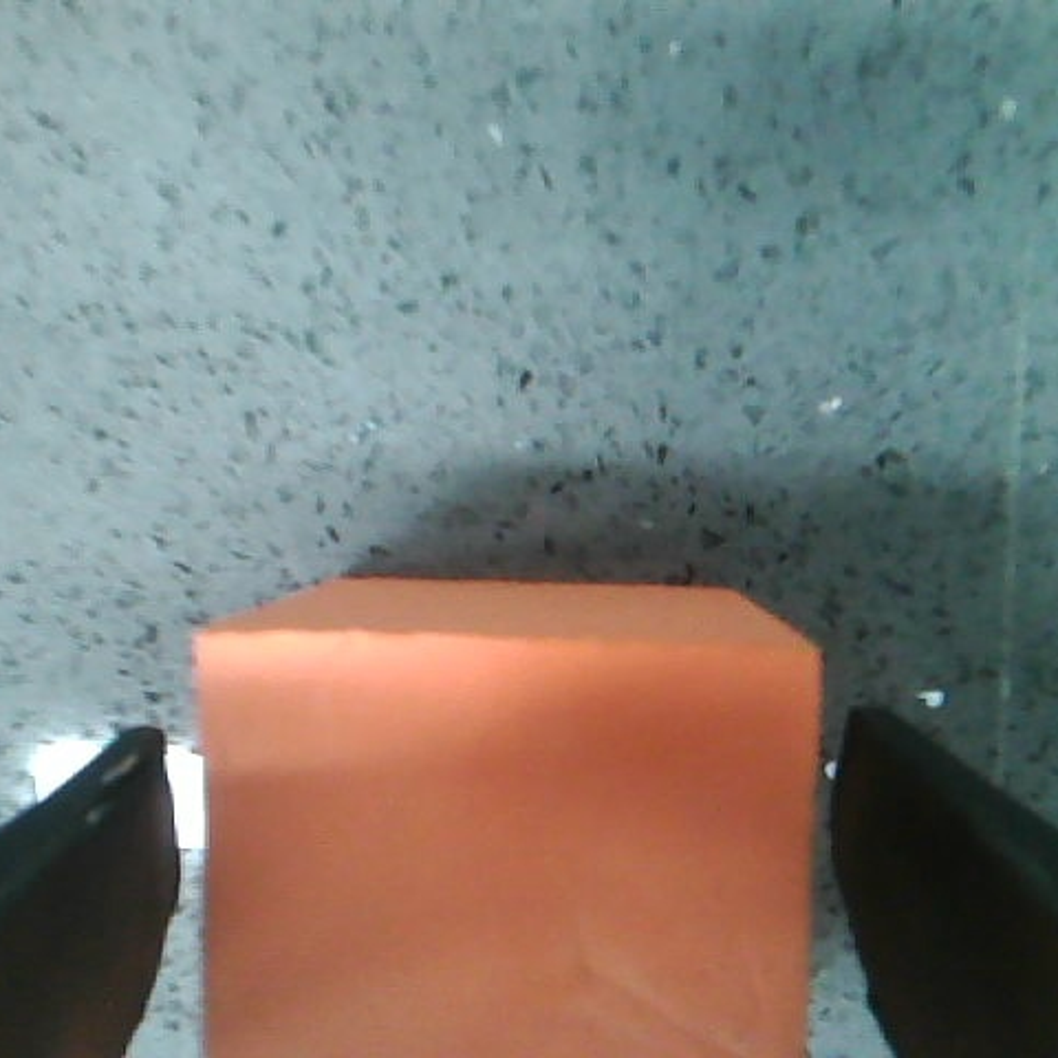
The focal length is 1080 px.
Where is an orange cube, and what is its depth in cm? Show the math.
Location: (512, 810)
Edge pixels: (210, 818), (812, 818)
Span in pixels = 812 - 210 = 602 px
True span: about 5.6 cm
Distance from the camera = focal length * true span / span in pixels = 1080 * 5.6 / 602 = 10.0 cm
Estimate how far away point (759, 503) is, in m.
0.159
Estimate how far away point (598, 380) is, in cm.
16.0
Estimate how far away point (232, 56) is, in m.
0.163
